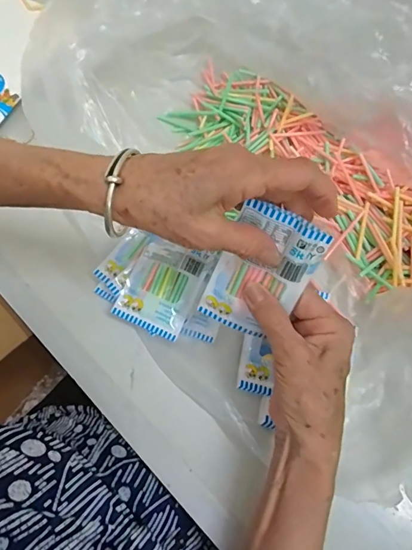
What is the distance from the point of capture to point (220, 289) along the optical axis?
30.3 cm

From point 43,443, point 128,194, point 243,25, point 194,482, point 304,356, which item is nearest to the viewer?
point 128,194

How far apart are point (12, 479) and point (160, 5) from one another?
0.469 m

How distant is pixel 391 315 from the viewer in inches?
13.99

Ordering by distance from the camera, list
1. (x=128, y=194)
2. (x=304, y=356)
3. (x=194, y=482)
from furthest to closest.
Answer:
(x=194, y=482) → (x=304, y=356) → (x=128, y=194)

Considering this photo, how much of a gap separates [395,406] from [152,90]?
44.2cm

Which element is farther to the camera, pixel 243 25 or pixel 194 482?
pixel 243 25

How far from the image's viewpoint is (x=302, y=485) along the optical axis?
26.4 centimetres

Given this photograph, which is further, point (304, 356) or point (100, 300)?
point (100, 300)

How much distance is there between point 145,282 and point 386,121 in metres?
0.283

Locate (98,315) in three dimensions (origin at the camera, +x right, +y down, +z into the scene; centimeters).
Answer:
(-10.6, 4.0, 39.7)

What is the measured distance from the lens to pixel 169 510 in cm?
36.4

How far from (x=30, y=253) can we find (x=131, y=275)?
0.120 meters

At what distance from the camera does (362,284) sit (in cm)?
38.5

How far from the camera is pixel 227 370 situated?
14.55 inches

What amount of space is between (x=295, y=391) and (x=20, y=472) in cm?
18.4

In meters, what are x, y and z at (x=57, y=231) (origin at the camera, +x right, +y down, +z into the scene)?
(-0.157, -0.046, 0.425)

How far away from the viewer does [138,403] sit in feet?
1.218

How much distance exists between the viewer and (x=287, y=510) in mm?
267

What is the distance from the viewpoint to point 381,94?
383 mm

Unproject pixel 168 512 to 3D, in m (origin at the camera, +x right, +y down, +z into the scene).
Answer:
(-0.034, 0.213, 0.362)

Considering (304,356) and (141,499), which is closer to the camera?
(304,356)

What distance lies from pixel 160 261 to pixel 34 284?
0.450ft
